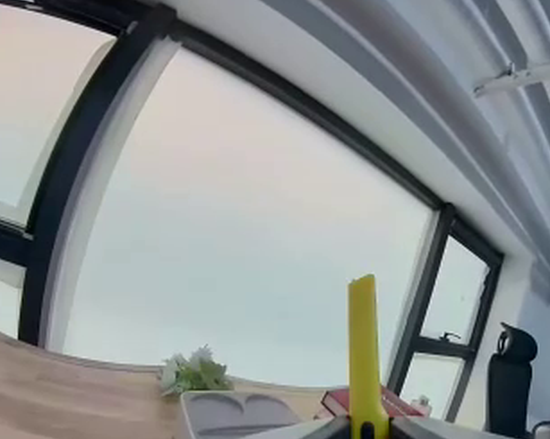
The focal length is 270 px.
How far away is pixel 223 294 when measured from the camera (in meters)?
1.013

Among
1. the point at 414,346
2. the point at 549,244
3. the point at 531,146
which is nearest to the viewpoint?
the point at 531,146

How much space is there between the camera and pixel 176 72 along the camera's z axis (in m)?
0.993

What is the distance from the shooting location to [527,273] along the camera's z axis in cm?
143.4

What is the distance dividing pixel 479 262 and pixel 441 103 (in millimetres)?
1295

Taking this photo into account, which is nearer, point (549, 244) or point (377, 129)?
point (377, 129)

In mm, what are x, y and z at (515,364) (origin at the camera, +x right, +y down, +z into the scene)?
(1033, 606, 751)

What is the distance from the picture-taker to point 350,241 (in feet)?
4.004

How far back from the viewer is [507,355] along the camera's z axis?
0.724 meters

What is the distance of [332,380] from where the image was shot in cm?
115.2

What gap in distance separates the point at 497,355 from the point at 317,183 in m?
1.051

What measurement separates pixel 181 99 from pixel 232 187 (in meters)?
0.363

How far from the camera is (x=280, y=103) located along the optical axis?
1128 mm

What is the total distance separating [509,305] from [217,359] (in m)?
2.054

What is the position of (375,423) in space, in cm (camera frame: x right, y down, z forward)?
(3.7, 8.3, 8.4)

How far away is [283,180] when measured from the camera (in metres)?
1.121

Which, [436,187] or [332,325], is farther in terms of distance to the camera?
[436,187]

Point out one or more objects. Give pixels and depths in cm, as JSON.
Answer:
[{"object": "slim yellow plastic stick", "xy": [360, 373], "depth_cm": 10.1}]
